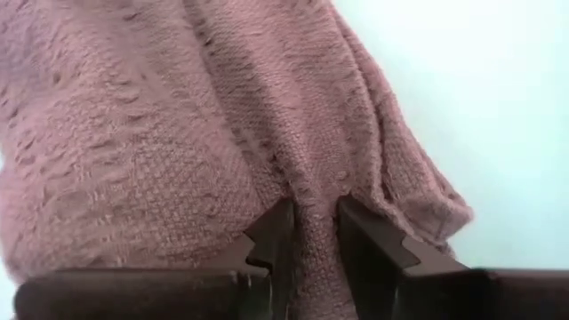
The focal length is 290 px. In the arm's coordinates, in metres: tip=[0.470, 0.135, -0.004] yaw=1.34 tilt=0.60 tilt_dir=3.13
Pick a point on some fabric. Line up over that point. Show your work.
Fabric: at (194, 108)
Going straight down, the gripper lands at: (312, 209)
Offset right in the image ≈ -0.041 m
Offset up in the image ≈ 0.035 m
Image right, in the arm's axes = (cos(yaw), sin(yaw)) = (cos(1.34), sin(1.34)) = (0.229, 0.973)
Image up, in the arm's axes = (-sin(yaw), cos(yaw)) = (-0.973, 0.229)
Move = offset right × image right + offset up × image up = -0.041 × (0.229, 0.973) + 0.035 × (-0.973, 0.229) = (-0.043, -0.032) m
Target = tip + move = (0.470, 0.135) + (-0.043, -0.032) = (0.427, 0.103) m
Distance to move = √((-0.043)² + (-0.032)²) = 0.054 m
Lined up before the move (within 0.02 m)? 0.054 ≥ 0.02, so no
